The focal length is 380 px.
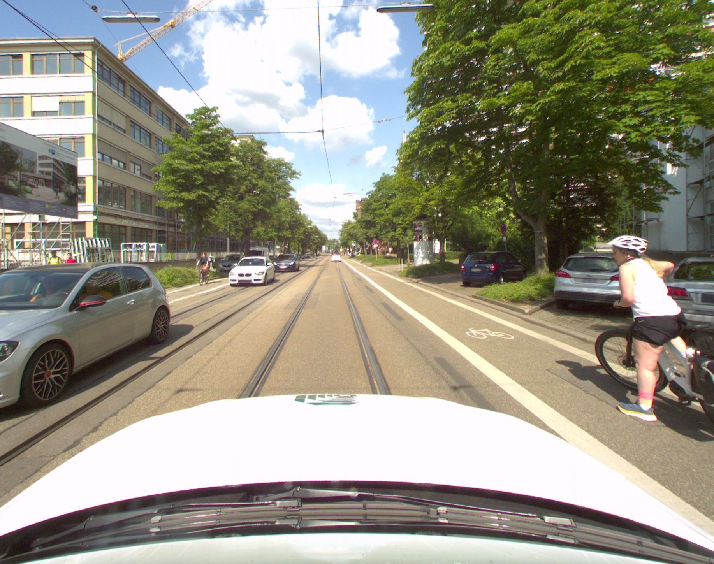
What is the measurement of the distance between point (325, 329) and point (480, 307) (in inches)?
208

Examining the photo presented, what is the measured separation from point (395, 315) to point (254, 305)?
4468mm

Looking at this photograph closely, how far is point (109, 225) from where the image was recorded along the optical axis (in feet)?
115

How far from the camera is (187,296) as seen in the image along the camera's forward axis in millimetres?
14212

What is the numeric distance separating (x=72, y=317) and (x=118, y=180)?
130 feet

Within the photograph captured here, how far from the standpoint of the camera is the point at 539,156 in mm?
13589

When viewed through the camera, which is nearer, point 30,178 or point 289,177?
point 30,178

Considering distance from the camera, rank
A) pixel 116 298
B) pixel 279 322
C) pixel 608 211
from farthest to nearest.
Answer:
pixel 608 211, pixel 279 322, pixel 116 298

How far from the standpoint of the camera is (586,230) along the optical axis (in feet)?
64.0

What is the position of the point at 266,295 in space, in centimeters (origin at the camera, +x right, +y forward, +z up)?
(-332, 1360, -47)

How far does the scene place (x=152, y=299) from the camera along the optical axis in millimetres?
5961

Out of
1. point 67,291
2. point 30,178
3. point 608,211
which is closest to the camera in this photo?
point 67,291

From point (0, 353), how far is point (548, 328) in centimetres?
873

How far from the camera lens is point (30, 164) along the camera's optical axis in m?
15.1

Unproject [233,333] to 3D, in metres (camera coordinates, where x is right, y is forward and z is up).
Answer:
(-2.35, 7.08, -0.96)

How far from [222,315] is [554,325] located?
292 inches

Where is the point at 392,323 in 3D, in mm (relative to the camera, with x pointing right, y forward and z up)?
(718, 8174, -846)

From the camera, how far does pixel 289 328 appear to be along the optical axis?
778cm

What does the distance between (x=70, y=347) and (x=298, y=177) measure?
112ft

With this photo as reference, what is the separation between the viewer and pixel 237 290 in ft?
51.8

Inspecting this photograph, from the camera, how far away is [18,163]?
47.7 feet

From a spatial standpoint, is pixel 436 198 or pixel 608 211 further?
pixel 436 198

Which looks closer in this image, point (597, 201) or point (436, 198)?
point (597, 201)
